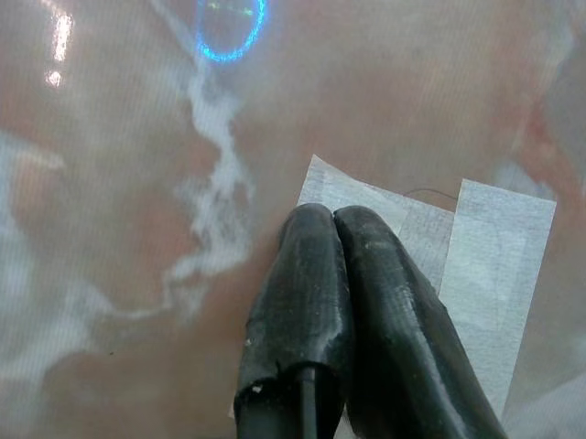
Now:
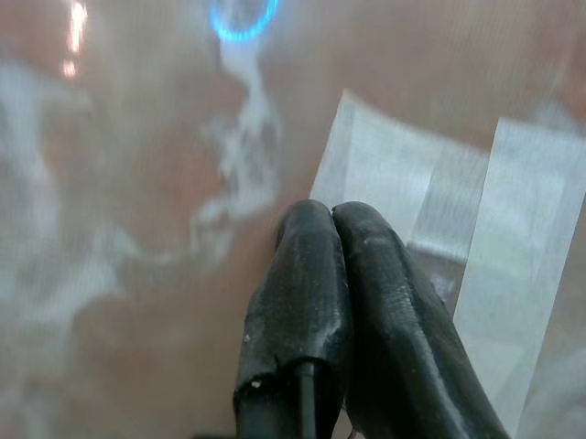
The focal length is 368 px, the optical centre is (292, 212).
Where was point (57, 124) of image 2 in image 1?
[30, 186]
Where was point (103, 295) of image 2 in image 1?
[74, 351]
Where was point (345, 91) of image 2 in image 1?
[314, 155]
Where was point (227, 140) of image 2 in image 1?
[199, 200]
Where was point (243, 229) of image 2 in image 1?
[215, 285]
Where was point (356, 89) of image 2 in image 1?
[325, 151]
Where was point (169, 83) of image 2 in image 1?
[142, 146]
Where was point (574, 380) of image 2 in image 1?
[539, 426]
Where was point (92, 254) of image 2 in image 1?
[65, 311]
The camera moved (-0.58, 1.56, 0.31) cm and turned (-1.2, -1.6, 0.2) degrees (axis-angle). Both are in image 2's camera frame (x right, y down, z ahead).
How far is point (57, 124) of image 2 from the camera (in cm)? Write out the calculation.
Match in image 1: (30, 186)
Lens distortion: small
With the camera's turn undone = (30, 186) rotated by (1.2, 1.6, -0.2) degrees = (45, 180)
Parallax in y = 180 - 124 = 56 px
Pixels from centre = 180 - 212 = -32 px
Depth = (focal length * move down - pixels from centre * move ahead) / parallax = (368 * 1.56 - (-32) * 0.31) / 56 = (574.08 - (-9.92)) / 56 = 584 / 56 = 10.4 cm
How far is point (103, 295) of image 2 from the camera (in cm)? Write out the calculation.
Match in image 1: (74, 351)
Lens distortion: small
With the camera's turn undone = (74, 351) rotated by (1.2, 1.6, -0.2) degrees = (90, 341)
Parallax in y = 341 - 295 = 46 px
Pixels from centre = 341 - 212 = 129 px
Depth = (focal length * move down - pixels from centre * move ahead) / parallax = (368 * 1.56 - 129 * 0.31) / 46 = (574.08 - 39.99) / 46 = 534.09 / 46 = 11.6 cm
